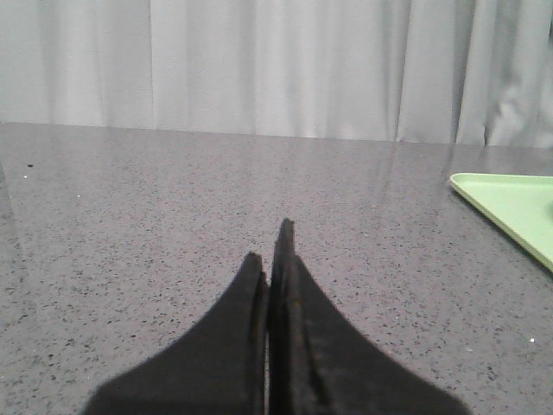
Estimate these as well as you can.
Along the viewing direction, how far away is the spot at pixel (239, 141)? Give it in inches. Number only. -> 28.2
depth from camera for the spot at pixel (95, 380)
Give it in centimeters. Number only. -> 21.5
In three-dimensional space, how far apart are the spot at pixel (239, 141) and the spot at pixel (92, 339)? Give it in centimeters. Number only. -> 50.3
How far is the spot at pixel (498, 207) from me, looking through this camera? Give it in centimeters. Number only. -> 47.1
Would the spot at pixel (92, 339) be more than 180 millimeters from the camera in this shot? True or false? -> True.
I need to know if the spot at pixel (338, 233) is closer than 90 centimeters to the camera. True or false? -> True.
